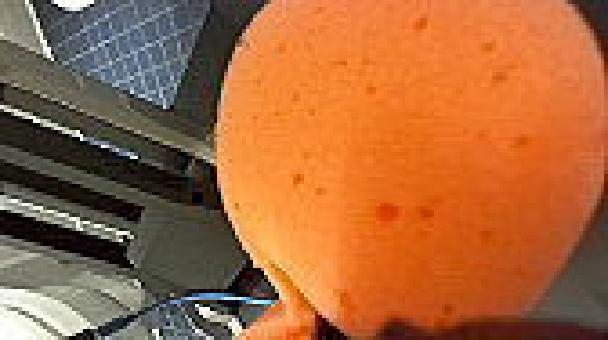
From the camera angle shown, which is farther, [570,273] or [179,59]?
[179,59]

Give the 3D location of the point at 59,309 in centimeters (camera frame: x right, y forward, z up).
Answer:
(-41.1, 54.7, -23.9)

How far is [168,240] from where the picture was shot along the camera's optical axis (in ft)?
0.757

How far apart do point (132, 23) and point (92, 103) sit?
71.0cm

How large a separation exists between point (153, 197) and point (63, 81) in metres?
0.099

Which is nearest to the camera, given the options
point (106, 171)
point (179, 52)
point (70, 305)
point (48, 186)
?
point (106, 171)

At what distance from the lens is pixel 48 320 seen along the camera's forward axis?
20.86 inches

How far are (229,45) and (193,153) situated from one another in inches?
8.54

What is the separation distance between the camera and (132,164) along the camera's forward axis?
0.673ft

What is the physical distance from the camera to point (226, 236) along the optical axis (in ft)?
0.771

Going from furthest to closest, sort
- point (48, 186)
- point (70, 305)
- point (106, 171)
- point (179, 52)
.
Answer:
point (179, 52)
point (70, 305)
point (48, 186)
point (106, 171)

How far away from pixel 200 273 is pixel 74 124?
0.143 meters

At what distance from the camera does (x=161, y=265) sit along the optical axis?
0.811 feet

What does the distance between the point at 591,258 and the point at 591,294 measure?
27mm

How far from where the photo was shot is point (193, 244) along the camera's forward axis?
0.776ft

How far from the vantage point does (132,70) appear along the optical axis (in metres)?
0.836

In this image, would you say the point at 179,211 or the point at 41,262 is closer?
the point at 179,211

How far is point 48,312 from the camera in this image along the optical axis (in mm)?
540

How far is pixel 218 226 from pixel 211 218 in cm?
1.2

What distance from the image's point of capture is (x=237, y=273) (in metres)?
0.261

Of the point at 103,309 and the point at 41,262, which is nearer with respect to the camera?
the point at 103,309

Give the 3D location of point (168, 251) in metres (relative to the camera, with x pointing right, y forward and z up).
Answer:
(-0.096, 0.238, -0.059)

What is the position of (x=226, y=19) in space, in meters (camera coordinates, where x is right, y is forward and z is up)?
(-0.086, 0.390, 0.189)
